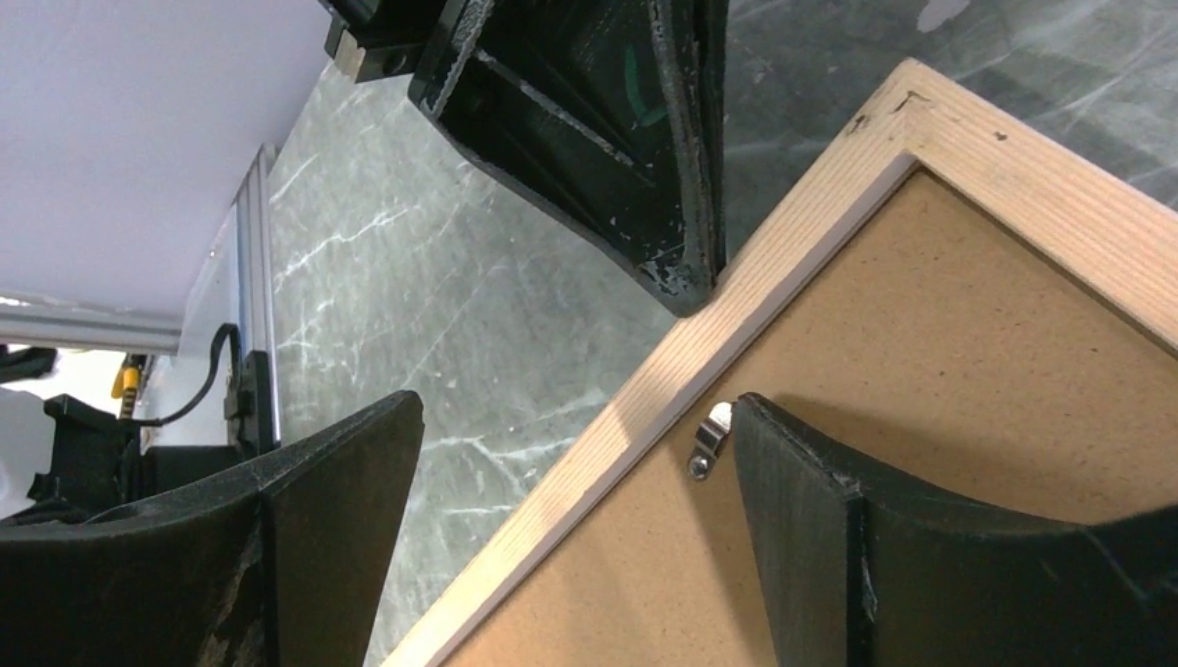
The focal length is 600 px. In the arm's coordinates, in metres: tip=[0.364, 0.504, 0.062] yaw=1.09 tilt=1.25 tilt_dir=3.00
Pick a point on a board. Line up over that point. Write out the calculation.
Board: pixel (1098, 232)
Going straight down, the gripper lands at: (643, 413)
Offset right in the picture ≈ 0.102 m
Offset up in the picture ≈ 0.024 m
Picture right, in the arm's axes = (cos(yaw), sin(yaw)) = (cos(1.09), sin(1.09)) = (0.462, 0.887)
Picture up, in the arm's axes = (-sin(yaw), cos(yaw)) = (-0.887, 0.462)
Move = offset right × picture right + offset up × picture up = 0.102 × (0.462, 0.887) + 0.024 × (-0.887, 0.462) = (0.026, 0.102) m
Goal = tip + move = (0.364, 0.504) + (0.026, 0.102) = (0.390, 0.606) m
Length of the move = √(0.026² + 0.102²) = 0.105 m
Lined up before the move (within 0.02 m)? 0.105 ≥ 0.02, so no
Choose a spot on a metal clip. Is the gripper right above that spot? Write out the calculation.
Metal clip: pixel (713, 430)
Going straight down, the gripper lands at: (643, 413)
Offset right in the picture ≈ 0.017 m
Offset up in the picture ≈ -0.005 m
Picture right, in the arm's axes = (cos(yaw), sin(yaw)) = (cos(1.09), sin(1.09)) = (0.462, 0.887)
Picture up, in the arm's axes = (-sin(yaw), cos(yaw)) = (-0.887, 0.462)
Move = offset right × picture right + offset up × picture up = 0.017 × (0.462, 0.887) + (-0.005) × (-0.887, 0.462) = (0.012, 0.013) m
Goal = tip + move = (0.364, 0.504) + (0.012, 0.013) = (0.376, 0.517) m
Length of the move = √(0.012² + 0.013²) = 0.018 m
Lined up (within 0.02 m)? 0.018 < 0.02, so yes
